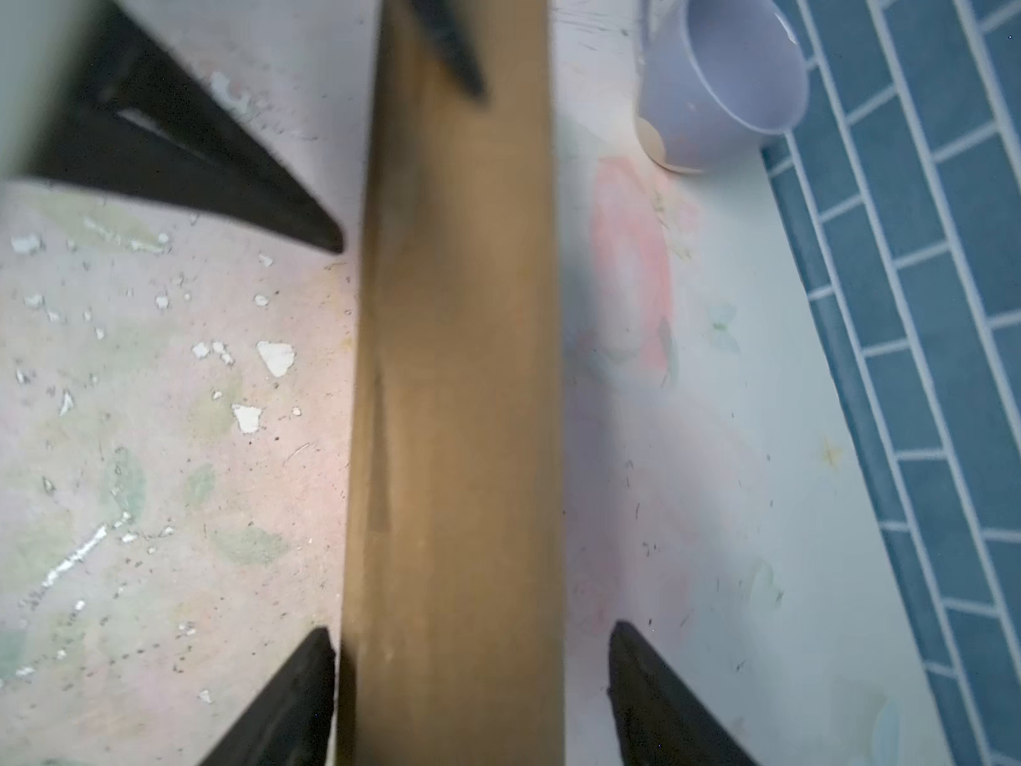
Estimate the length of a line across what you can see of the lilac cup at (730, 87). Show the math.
Actual size: about 12.4 cm
Opposite edges: (637, 87), (809, 87)
Size in the image = 809 - 637 = 172 px
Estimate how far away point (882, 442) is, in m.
0.405
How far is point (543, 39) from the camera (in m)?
0.124
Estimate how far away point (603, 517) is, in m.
0.300
